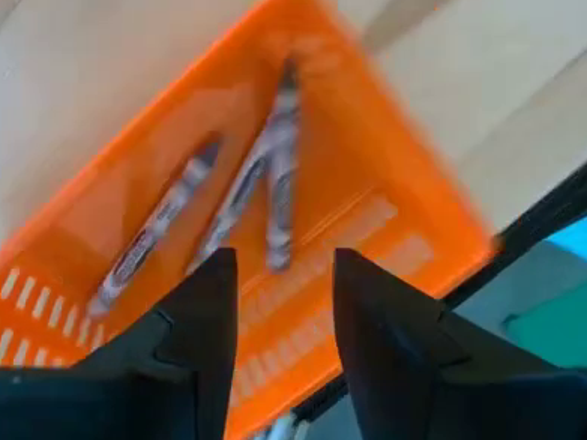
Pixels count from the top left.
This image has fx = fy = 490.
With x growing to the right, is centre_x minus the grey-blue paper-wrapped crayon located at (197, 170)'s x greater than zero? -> yes
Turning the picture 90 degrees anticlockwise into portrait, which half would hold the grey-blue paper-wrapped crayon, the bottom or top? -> bottom
